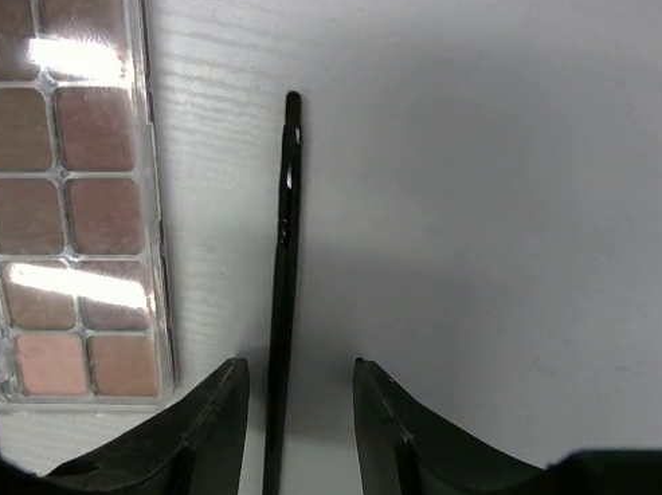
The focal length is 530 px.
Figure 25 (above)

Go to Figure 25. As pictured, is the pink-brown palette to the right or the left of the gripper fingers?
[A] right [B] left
B
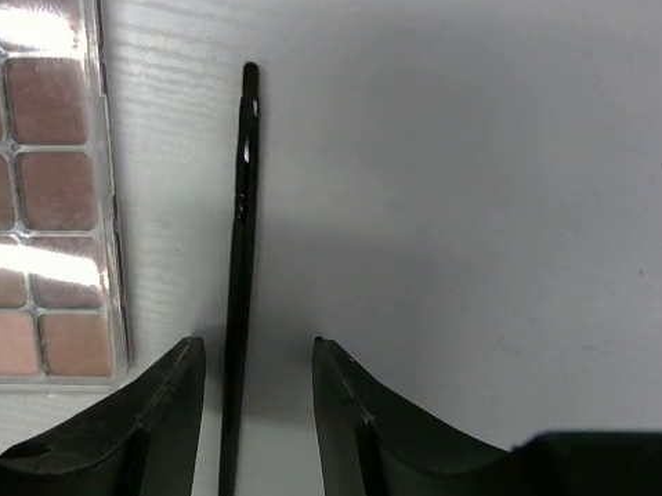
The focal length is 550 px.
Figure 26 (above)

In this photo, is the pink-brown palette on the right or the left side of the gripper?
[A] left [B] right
A
